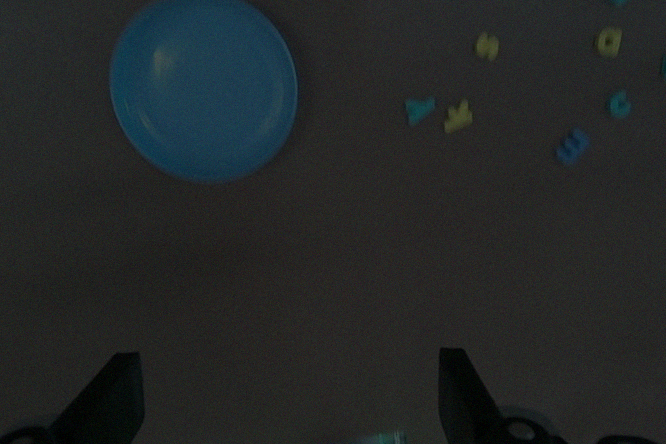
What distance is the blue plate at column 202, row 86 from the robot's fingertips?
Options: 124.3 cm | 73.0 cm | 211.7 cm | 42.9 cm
42.9 cm
